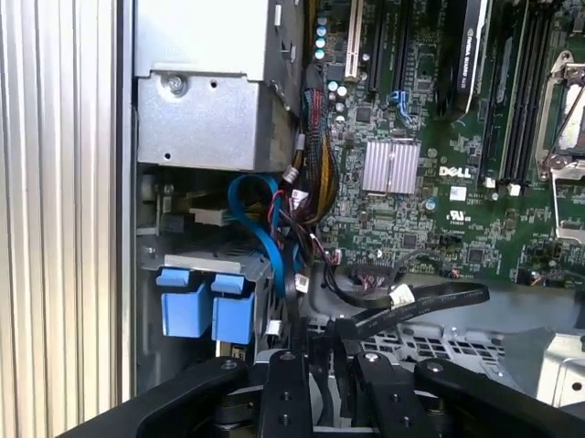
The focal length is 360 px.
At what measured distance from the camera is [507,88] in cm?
26.9

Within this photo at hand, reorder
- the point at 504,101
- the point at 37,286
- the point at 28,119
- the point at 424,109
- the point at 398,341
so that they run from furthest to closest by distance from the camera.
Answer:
the point at 37,286 → the point at 28,119 → the point at 398,341 → the point at 424,109 → the point at 504,101

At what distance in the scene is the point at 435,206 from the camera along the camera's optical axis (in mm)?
310

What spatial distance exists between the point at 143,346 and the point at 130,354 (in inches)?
0.69

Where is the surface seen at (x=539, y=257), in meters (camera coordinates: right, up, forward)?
(0.212, -0.030, 0.307)

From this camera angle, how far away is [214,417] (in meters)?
0.102

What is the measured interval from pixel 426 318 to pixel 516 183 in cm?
14.3

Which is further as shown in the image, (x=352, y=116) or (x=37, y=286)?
(x=37, y=286)

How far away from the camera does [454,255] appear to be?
0.316 m

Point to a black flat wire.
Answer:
(430,296)

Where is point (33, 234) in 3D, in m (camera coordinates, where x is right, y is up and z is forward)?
(-0.279, -0.013, 0.384)

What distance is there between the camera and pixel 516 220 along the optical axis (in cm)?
30.6

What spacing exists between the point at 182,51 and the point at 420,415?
17.8cm

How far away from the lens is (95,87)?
0.354 m

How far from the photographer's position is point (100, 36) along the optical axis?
347mm

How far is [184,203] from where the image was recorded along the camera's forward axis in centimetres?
23.9

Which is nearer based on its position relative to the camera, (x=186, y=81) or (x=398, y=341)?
(x=186, y=81)

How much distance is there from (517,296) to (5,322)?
53.6cm
